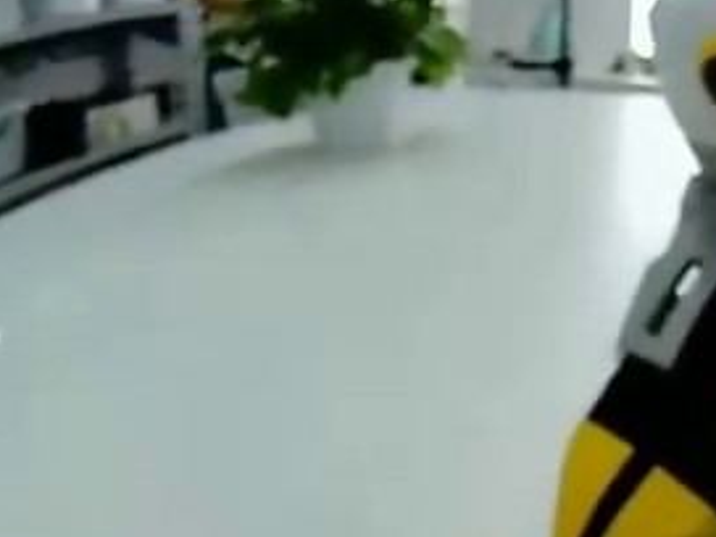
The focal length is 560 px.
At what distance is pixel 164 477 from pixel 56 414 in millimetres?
102

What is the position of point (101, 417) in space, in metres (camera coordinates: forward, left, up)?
(0.255, 0.133, -0.066)

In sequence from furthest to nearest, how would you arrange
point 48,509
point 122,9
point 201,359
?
point 122,9 → point 201,359 → point 48,509

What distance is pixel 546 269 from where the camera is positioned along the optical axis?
34.4cm

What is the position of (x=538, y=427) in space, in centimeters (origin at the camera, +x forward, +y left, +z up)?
(20.4, -7.0, -6.2)

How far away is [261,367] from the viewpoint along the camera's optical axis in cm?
27.6

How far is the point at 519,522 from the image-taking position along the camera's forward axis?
0.161m

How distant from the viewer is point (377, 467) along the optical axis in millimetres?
197

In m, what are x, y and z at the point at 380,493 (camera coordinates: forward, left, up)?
(0.185, -0.006, -0.078)

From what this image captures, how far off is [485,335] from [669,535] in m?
0.176

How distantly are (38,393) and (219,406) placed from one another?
13.3 centimetres

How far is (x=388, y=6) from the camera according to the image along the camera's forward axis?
25.76 inches

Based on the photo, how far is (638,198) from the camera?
48.2 cm

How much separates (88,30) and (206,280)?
227.2 centimetres

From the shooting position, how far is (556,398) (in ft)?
0.717

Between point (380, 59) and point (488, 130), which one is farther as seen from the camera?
point (488, 130)

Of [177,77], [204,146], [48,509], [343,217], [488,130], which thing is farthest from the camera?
[177,77]

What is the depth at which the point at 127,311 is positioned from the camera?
370mm

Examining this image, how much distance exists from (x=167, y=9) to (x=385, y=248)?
2183 mm

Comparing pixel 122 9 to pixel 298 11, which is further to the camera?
pixel 122 9

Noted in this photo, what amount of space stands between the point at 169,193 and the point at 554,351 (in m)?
0.584

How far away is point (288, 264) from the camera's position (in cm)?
40.3
